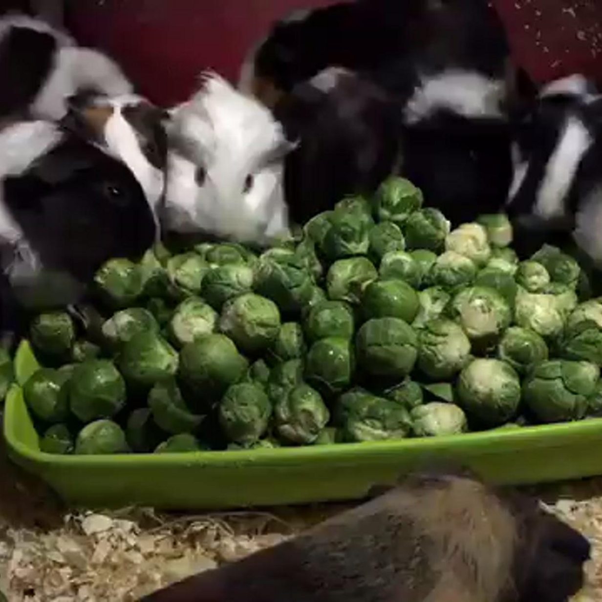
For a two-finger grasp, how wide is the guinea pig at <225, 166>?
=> roughly 3.8 inches
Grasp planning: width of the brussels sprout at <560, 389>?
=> roughly 1.3 inches
